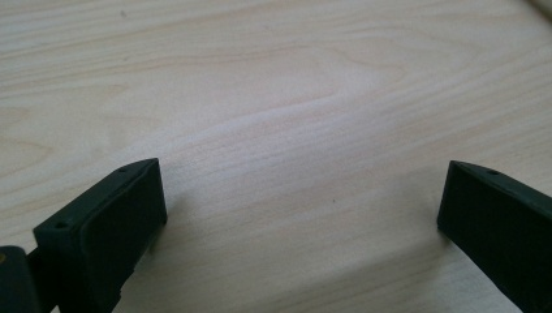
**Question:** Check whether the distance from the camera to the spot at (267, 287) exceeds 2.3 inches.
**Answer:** yes

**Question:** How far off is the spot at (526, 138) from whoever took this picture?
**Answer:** I'd estimate 4.4 inches.

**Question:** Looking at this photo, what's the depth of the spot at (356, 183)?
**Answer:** The depth is 4.1 inches.

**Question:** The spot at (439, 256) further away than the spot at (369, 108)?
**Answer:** no

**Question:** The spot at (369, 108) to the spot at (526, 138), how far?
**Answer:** It comes to 2.5 inches.

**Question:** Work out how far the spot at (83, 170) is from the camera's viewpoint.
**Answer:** About 4.2 inches from the camera.

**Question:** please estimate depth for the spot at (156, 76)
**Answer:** The camera is 4.9 inches from the spot at (156, 76).

